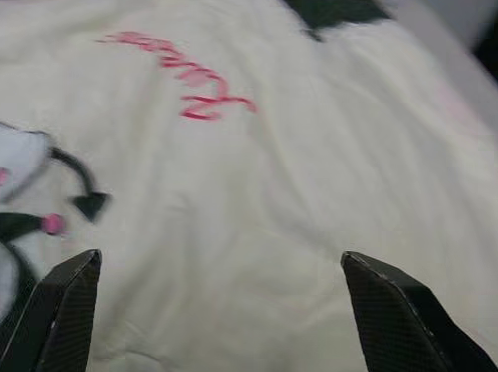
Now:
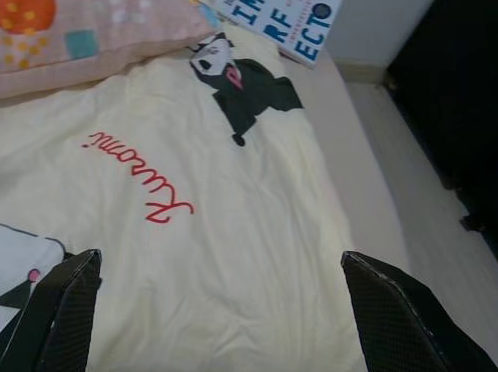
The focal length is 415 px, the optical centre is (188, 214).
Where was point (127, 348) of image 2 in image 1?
[148, 306]
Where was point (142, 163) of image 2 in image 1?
[178, 56]
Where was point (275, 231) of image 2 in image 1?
[381, 142]
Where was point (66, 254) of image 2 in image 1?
[55, 150]
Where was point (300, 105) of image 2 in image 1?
[389, 17]
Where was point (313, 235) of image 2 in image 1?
[442, 152]
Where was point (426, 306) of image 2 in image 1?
on the gripper
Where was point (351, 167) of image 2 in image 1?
[474, 95]
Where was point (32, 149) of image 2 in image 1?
[26, 38]
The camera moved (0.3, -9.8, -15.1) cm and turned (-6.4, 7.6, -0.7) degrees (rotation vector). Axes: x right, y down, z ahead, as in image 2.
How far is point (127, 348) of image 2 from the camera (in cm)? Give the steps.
In image 1: (148, 306)
Lens distortion: small
With the camera's turn undone = (148, 306) rotated by (6.4, -7.6, 0.7) degrees = (92, 259)
Shift in y = 259 - 348 = -89 px
Pixels from centre = 259 - 214 = 45 px
Depth = (focal length × move down - pixels from centre × move ahead) / shift = (415 × (-9.8) - 45 × (-15.1)) / (-89) = (-4067 - (-679.5)) / (-89) = -3387.5 / (-89) = 38.1 cm
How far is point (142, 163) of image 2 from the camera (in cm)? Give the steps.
In image 1: (178, 56)
Lens distortion: small
With the camera's turn undone = (178, 56) rotated by (6.4, -7.6, 0.7) degrees = (123, -3)
Shift in y = -3 - 163 = -166 px
Pixels from centre = -3 - 214 = -217 px
Depth = (focal length × move down - pixels from centre × move ahead) / shift = (415 × (-9.8) - (-217) × (-15.1)) / (-166) = (-4067 - 3276.7) / (-166) = -7343.7 / (-166) = 44.2 cm
